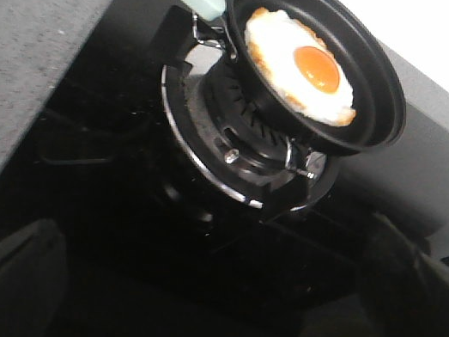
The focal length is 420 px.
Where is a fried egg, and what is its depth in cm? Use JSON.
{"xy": [296, 63], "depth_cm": 30.9}
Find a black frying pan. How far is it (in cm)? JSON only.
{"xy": [376, 127], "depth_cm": 34.0}
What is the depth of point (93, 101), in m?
0.29
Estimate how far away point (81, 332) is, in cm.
21.9
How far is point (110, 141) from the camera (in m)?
0.28
